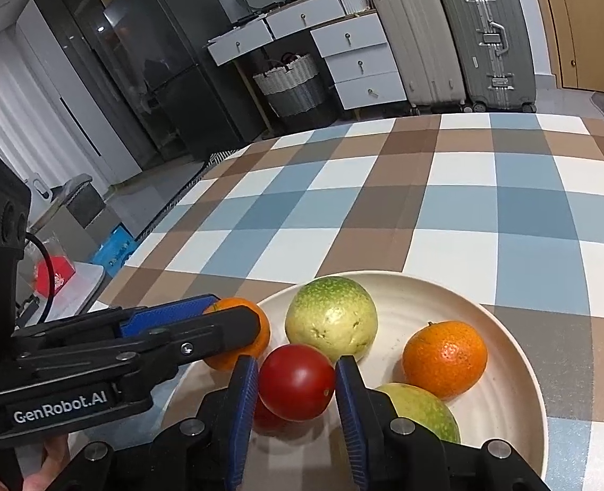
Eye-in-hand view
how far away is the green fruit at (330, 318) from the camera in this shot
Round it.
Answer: 15 centimetres
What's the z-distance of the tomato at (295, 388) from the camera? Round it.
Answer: 11 centimetres
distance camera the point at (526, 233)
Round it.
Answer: 20 centimetres
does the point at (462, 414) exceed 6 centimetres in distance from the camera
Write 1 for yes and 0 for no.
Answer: 1
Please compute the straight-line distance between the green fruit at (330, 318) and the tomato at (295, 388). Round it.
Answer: 5 centimetres
